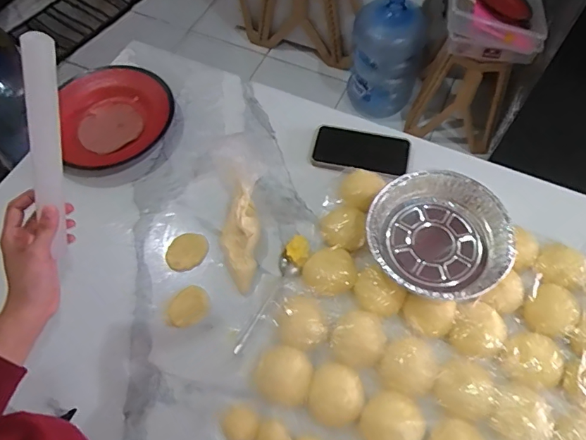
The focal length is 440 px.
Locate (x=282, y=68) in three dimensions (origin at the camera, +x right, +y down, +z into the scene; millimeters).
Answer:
(-49, -677, 1989)

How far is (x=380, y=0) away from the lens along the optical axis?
1550 mm

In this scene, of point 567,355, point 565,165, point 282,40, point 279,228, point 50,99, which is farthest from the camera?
point 282,40

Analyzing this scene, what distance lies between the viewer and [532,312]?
0.552 metres

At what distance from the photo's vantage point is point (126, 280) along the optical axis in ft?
2.008

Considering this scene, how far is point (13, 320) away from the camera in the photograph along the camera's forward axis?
1.368ft

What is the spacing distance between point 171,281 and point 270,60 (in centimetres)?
160.1

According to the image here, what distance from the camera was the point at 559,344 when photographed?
1.744 feet

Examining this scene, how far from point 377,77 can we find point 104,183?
4.154 feet

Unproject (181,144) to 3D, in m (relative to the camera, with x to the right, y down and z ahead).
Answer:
(-0.181, -0.122, 0.721)

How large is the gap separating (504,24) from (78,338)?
147.8 cm

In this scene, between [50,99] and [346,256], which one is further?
[346,256]

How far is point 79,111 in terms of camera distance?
2.439 ft

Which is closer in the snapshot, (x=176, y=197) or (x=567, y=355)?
(x=567, y=355)

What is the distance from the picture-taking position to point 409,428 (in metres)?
0.488

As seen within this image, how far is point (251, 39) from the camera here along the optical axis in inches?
81.30

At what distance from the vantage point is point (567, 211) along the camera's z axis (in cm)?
65.9

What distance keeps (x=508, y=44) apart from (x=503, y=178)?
935 millimetres

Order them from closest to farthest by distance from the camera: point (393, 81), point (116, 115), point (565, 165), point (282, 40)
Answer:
point (116, 115) < point (565, 165) < point (393, 81) < point (282, 40)

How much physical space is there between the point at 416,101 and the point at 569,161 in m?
0.575

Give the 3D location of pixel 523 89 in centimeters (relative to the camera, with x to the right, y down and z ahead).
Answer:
(74.7, -42.3, 143.6)

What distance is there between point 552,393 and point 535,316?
89 mm

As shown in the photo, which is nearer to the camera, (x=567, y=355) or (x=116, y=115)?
(x=567, y=355)
